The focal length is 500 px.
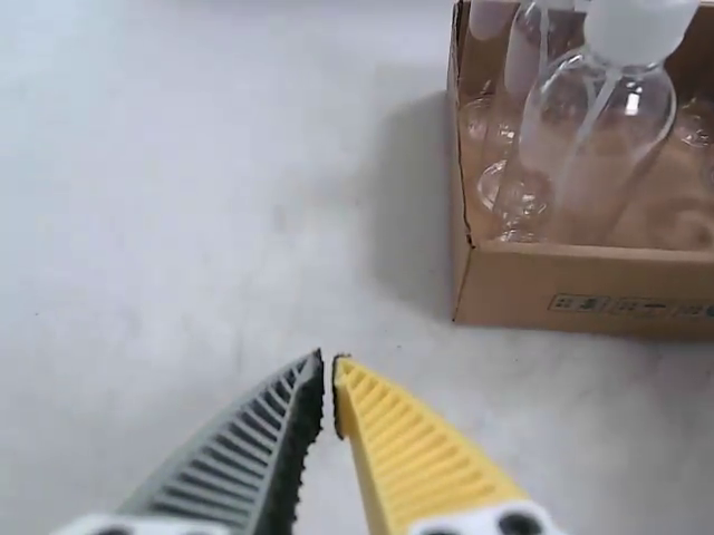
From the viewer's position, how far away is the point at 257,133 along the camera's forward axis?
0.936 feet

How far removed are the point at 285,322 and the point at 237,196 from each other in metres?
0.08

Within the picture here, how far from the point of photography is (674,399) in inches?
7.41

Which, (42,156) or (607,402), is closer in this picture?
(607,402)

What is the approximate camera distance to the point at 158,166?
27.2 cm

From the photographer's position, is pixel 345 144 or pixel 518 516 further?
pixel 345 144

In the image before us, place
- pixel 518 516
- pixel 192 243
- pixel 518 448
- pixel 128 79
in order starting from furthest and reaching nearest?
pixel 128 79, pixel 192 243, pixel 518 448, pixel 518 516

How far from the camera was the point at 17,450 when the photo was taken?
0.19 metres

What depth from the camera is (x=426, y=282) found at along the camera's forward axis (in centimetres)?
22.3

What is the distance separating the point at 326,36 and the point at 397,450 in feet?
1.01

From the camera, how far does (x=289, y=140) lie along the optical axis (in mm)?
280

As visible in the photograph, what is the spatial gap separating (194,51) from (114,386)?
0.756 feet

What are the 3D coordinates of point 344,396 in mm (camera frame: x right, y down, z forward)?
(-4, 30, 118)

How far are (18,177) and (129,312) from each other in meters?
0.12

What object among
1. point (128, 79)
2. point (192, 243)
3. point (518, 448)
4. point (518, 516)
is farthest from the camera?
point (128, 79)

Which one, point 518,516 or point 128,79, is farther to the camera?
point 128,79

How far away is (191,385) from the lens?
199 millimetres

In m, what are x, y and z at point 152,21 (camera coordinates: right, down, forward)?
(-0.145, -0.172, 0.354)

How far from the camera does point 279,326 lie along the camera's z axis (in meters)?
0.21

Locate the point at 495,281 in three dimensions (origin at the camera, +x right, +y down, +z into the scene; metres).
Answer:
(0.049, 0.005, 0.182)

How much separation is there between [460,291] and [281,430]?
0.11m

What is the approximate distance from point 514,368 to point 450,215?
0.08m

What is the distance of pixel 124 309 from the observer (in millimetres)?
222
